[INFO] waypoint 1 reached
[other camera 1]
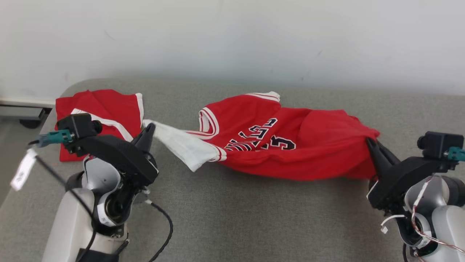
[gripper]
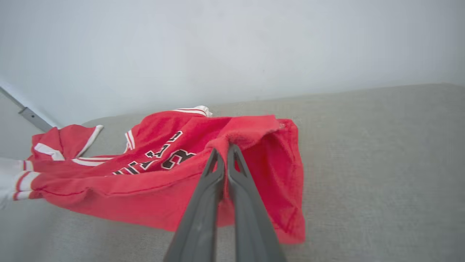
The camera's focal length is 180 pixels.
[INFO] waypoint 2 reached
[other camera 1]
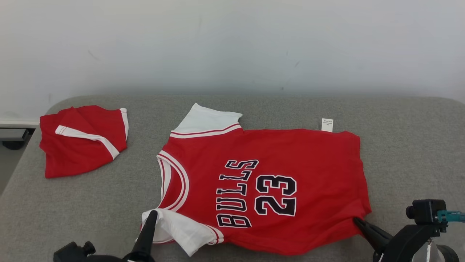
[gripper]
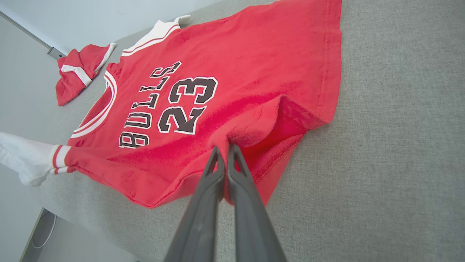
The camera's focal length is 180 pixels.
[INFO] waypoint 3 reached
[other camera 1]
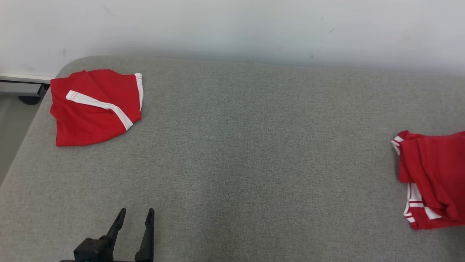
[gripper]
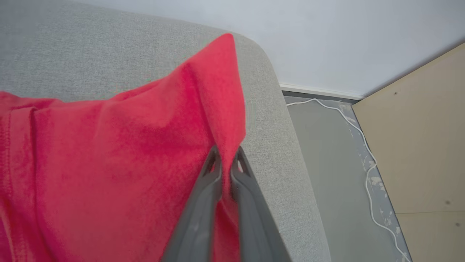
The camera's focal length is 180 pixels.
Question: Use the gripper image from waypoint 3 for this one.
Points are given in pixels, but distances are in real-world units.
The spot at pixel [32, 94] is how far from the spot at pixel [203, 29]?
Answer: about 255 mm

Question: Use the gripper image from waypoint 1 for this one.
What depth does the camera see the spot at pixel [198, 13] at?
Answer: about 426 mm

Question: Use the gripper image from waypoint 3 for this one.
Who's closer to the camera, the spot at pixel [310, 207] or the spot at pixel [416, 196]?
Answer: the spot at pixel [310, 207]

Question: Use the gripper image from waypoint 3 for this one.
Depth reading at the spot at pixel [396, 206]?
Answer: about 693 mm

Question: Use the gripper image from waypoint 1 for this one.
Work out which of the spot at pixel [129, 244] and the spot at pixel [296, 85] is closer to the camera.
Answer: the spot at pixel [129, 244]

